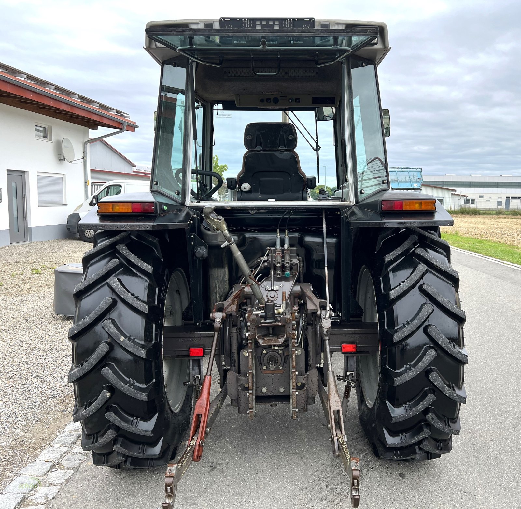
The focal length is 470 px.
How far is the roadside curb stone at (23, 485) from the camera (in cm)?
278.1
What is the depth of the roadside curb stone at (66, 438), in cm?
337.5
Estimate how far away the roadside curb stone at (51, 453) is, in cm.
317.2
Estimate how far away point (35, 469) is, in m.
2.975
